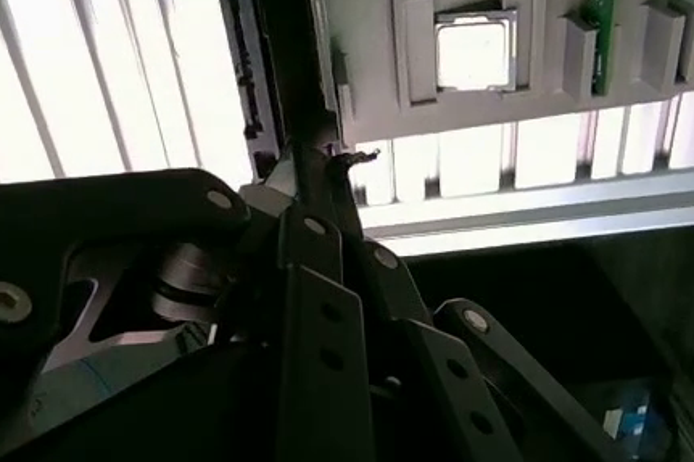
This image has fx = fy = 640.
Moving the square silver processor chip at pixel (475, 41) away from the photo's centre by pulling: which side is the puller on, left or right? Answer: Right
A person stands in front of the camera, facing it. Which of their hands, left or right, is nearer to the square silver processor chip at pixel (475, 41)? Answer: Left
